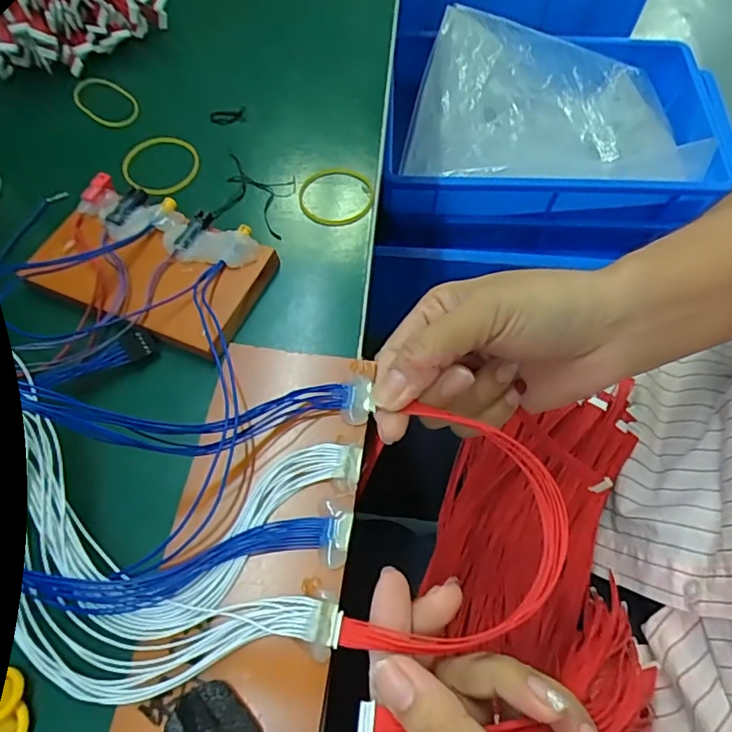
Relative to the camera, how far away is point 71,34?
0.40 metres

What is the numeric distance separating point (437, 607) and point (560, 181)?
0.58 meters

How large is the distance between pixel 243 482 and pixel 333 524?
0.189 feet

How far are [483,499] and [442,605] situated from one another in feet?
0.49

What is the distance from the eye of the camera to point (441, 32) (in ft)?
2.45

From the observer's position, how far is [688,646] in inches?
11.97

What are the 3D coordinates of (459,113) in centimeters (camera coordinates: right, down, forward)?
(11.9, -32.1, 70.8)

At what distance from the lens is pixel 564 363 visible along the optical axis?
0.27 meters

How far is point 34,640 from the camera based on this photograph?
21.6 cm

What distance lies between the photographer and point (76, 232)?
0.31 meters

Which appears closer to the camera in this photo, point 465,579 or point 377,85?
point 465,579

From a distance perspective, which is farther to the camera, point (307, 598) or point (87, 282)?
point (87, 282)

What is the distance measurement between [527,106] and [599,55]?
0.454 ft

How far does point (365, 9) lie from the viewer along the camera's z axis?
456 mm

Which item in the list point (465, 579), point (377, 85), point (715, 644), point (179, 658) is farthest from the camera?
point (377, 85)

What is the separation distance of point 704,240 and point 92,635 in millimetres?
341

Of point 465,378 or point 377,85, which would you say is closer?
point 465,378

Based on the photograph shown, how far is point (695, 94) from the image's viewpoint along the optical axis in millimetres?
782

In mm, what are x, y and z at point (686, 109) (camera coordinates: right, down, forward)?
(452, -362, 783)

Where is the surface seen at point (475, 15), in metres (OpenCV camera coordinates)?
(0.148, -0.474, 0.750)

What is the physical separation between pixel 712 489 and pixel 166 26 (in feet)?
1.63

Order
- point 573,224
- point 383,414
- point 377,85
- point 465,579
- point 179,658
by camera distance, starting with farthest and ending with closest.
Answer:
point 573,224
point 377,85
point 465,579
point 383,414
point 179,658

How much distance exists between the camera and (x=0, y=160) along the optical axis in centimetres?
34.8
